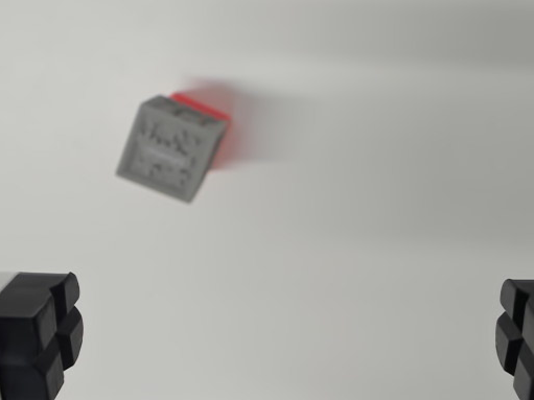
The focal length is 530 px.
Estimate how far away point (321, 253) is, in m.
0.482
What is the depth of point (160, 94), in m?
0.408
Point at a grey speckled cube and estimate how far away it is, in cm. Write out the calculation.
Pixel: (173, 139)
Edges: (131, 132), (210, 163)
Size in the image = sqrt((210 - 131)^2 + (163 - 132)^2) = 85 px
Real size: about 5.6 cm
Distance from the camera = focal length * real size / size in the image = 530 * 5.6 / 85 = 34.9 cm
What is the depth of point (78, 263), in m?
0.484
